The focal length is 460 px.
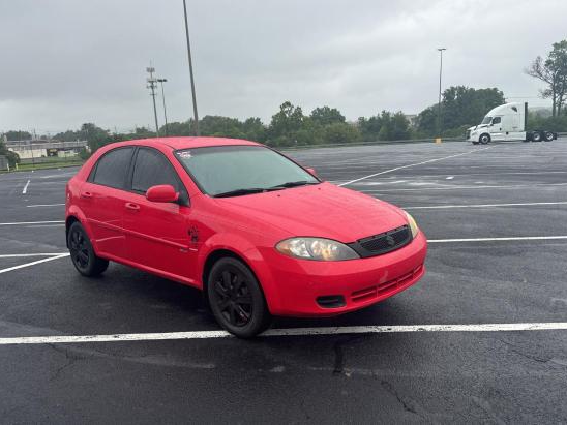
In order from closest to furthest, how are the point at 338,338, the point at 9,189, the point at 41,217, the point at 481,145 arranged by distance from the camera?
1. the point at 338,338
2. the point at 41,217
3. the point at 9,189
4. the point at 481,145

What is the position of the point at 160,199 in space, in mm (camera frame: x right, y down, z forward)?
(-1049, -115, 3984)

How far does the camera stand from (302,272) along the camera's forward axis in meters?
3.31

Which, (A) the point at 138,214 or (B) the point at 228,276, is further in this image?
(A) the point at 138,214

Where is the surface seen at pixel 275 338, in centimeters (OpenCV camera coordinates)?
(-6, 104, 380)

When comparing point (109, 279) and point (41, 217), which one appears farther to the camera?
point (41, 217)

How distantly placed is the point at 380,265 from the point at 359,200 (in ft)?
3.02

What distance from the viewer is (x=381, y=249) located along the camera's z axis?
3575mm

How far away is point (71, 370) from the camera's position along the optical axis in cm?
347

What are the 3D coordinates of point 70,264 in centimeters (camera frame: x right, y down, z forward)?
(-291, 71, 640)

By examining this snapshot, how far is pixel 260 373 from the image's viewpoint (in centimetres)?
326

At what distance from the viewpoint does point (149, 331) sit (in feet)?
13.3

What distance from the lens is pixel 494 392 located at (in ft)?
9.39

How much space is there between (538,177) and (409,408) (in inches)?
520

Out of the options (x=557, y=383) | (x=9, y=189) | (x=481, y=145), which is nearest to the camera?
(x=557, y=383)

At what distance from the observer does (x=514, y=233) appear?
687cm

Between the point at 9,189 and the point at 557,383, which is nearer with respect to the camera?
the point at 557,383

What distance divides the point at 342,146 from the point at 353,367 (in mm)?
54384

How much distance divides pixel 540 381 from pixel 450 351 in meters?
0.63

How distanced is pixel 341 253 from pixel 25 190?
62.6 feet

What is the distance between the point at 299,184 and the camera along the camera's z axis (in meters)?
4.60

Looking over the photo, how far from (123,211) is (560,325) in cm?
413

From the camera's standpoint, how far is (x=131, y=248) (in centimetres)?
472
